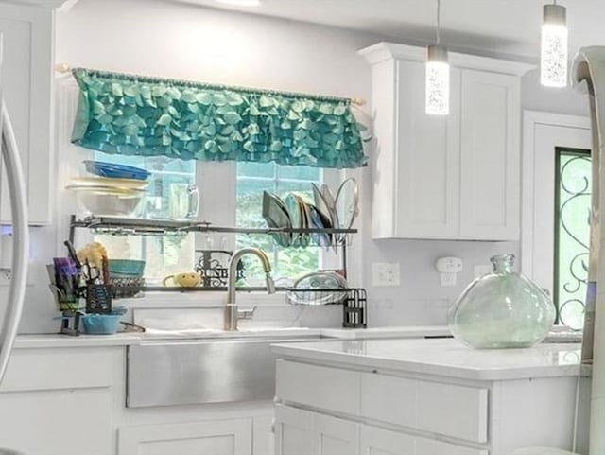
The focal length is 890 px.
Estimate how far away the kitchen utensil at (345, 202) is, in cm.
455.1
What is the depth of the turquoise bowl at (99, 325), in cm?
361.5
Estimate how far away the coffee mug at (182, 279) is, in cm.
415.6
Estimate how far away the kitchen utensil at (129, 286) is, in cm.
391.2
